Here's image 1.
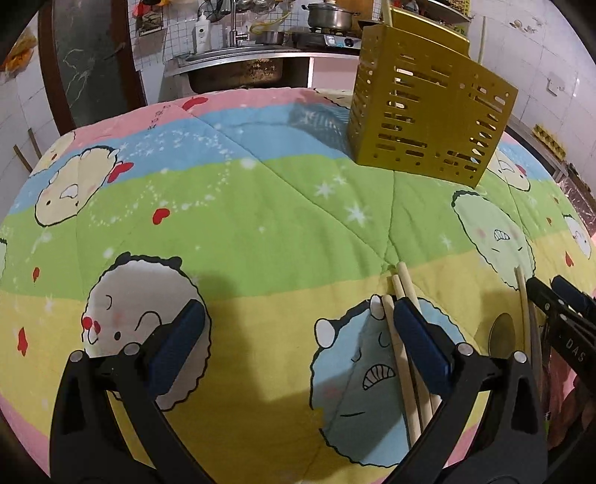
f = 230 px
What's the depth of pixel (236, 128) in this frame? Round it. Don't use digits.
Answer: Twenty-two centimetres.
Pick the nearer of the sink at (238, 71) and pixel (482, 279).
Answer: Pixel (482, 279).
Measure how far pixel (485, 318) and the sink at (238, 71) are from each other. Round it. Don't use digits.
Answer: One hundred five centimetres.
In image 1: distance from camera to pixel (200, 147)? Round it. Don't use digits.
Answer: Twenty centimetres.
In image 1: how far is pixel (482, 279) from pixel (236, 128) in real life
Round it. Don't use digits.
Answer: Twenty-six centimetres.
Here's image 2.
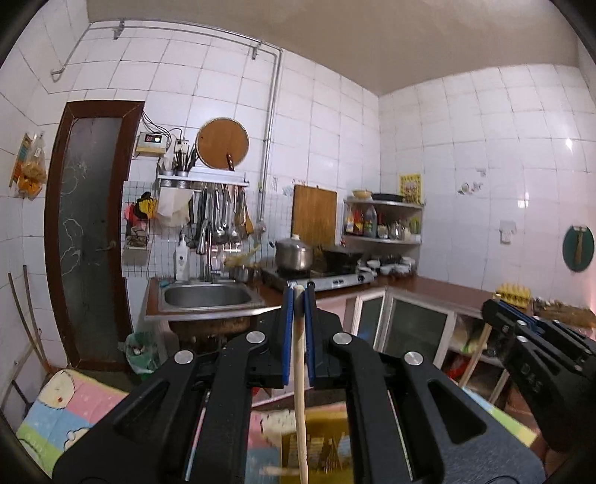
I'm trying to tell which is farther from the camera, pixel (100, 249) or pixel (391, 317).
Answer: Pixel (391, 317).
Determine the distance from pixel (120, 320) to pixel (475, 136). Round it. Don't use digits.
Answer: Three hundred four centimetres.
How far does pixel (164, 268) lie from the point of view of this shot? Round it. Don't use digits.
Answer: One hundred twenty-seven centimetres.
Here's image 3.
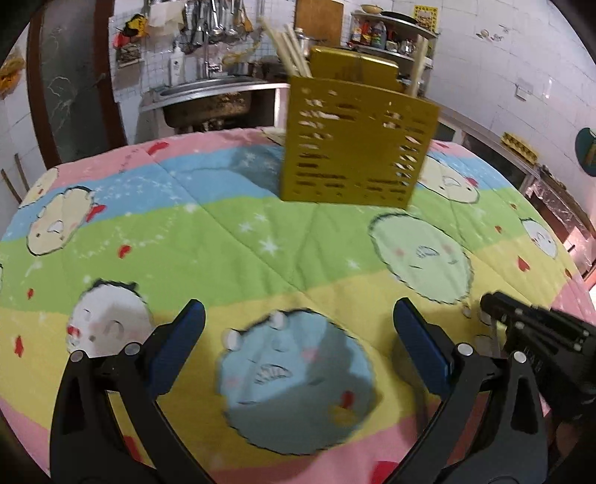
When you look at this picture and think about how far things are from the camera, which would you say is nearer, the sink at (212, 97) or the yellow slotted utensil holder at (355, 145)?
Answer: The yellow slotted utensil holder.
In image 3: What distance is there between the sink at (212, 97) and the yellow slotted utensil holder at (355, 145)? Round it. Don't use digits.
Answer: Ninety-one centimetres.
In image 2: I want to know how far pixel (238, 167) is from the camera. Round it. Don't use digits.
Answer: One hundred forty-eight centimetres.
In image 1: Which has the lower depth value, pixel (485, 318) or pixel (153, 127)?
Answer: Pixel (485, 318).
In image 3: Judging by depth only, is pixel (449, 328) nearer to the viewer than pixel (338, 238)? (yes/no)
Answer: Yes.
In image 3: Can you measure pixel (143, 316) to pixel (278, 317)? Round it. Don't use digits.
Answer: Ten centimetres.
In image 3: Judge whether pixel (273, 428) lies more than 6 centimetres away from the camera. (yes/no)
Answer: Yes.
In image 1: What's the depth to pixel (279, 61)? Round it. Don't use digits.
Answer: Eighty centimetres.
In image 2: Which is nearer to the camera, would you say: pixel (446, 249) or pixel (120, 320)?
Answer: Pixel (120, 320).
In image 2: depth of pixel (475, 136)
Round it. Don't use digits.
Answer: One hundred thirty-eight centimetres.
